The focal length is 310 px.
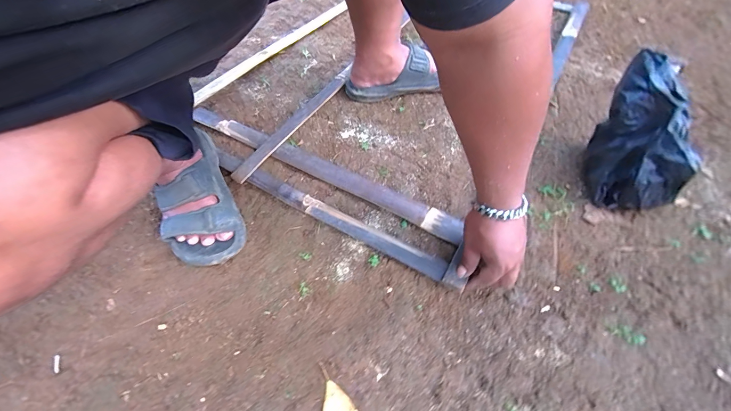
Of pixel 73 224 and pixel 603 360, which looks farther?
pixel 603 360

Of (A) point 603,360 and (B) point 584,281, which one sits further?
(B) point 584,281

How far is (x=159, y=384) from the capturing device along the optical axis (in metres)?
0.413

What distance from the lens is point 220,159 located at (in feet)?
1.940

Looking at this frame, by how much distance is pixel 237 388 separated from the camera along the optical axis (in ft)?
1.329

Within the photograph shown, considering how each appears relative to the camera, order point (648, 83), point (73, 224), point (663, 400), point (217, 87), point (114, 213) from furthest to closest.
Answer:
point (217, 87), point (648, 83), point (663, 400), point (114, 213), point (73, 224)

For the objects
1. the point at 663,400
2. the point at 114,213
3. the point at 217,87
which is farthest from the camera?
the point at 217,87

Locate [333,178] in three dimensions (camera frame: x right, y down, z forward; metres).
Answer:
(-0.058, -0.050, 0.569)

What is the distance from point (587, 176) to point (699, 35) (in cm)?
60.5

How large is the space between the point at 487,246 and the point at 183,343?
1.438ft

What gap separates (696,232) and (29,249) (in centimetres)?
79.3

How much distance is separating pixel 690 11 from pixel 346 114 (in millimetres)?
934

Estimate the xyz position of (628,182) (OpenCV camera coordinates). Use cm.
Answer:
(40.4, -3.5, 47.6)

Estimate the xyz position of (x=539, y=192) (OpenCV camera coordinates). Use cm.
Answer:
(30.9, -2.3, 55.1)

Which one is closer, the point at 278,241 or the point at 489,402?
the point at 489,402

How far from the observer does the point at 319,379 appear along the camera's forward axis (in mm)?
405

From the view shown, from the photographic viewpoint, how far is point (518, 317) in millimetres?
437

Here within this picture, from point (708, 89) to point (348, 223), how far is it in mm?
812

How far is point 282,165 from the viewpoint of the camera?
607 millimetres

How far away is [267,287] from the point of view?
1.573ft

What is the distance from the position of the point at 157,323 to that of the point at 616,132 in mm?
758

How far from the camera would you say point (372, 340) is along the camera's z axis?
0.428 metres

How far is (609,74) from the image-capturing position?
0.687m
